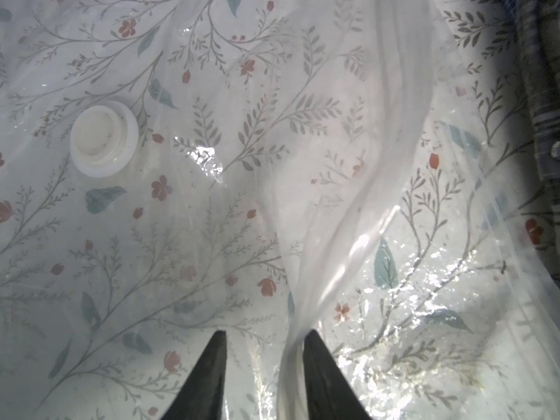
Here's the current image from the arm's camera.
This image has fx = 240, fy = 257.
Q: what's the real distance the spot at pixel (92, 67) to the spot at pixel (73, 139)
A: 2.4 in
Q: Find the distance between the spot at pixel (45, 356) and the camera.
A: 5.9 in
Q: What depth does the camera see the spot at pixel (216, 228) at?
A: 6.3 in
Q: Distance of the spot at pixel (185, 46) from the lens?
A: 7.1 in
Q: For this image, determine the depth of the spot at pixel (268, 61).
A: 7.0 in
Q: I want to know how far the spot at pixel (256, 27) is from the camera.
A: 7.2 in
